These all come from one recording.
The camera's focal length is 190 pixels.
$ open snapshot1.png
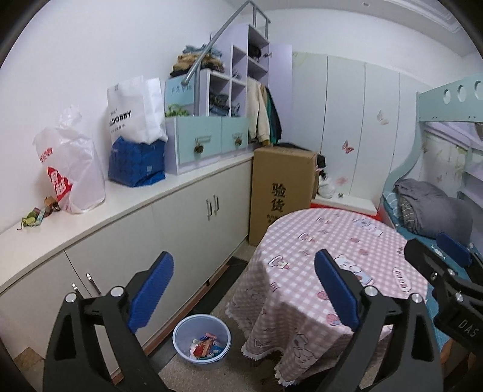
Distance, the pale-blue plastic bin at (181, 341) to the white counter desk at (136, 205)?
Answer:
about 0.64 metres
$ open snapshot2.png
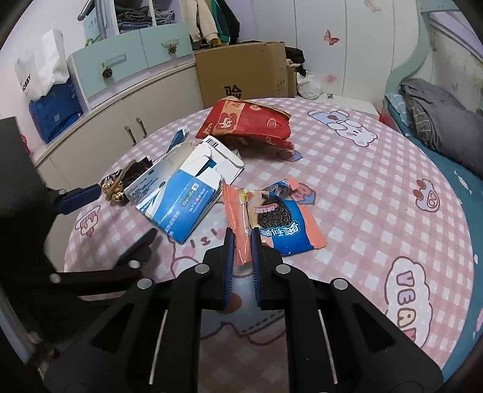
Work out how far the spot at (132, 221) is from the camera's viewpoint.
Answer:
about 0.18 metres
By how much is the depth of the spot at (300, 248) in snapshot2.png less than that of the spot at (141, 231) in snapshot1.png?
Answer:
0.48 metres
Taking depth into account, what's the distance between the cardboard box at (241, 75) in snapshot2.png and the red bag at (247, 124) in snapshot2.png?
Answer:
about 0.79 metres
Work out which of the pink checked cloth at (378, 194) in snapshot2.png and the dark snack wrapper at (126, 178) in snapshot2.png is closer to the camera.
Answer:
the pink checked cloth
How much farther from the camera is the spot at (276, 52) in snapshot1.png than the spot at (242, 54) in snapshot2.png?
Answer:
0.68 metres
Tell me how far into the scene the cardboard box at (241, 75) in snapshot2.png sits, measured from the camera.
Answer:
about 0.84 metres
